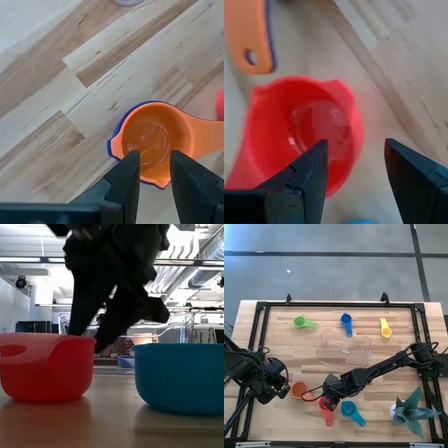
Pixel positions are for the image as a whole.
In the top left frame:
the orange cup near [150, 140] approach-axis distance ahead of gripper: 14.5 cm
